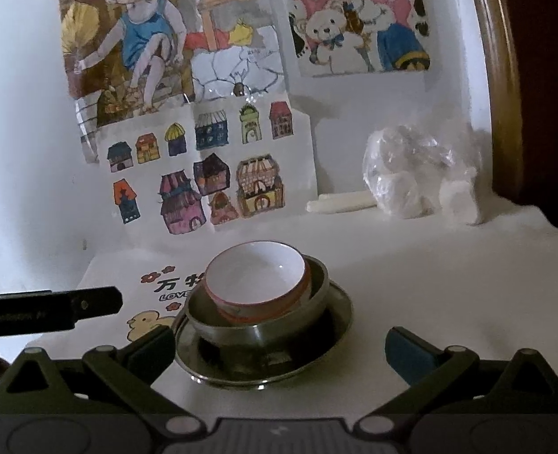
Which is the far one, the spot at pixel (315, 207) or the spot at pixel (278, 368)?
the spot at pixel (315, 207)

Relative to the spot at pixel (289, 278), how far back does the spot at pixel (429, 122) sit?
16.7cm

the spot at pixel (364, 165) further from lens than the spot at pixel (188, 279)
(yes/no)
yes

